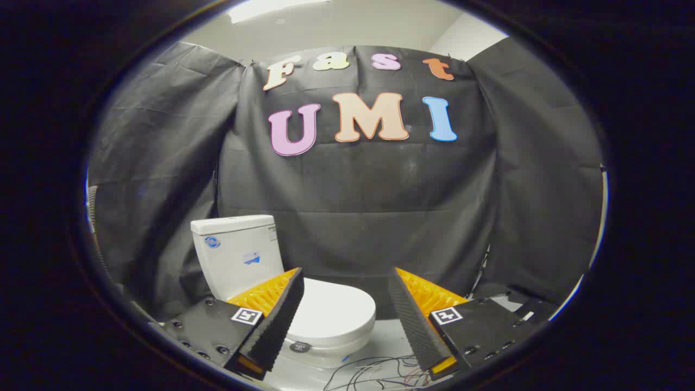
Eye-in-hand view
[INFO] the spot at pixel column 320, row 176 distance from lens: 78.9 cm.
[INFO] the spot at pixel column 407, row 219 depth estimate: 79.1 cm.
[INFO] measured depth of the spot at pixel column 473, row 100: 70.3 cm.
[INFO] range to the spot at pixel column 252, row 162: 80.0 cm.
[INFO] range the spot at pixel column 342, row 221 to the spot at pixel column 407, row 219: 30.0 cm.
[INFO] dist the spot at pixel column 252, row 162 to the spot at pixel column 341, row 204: 53.1 cm.
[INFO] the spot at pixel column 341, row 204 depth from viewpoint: 79.5 cm.
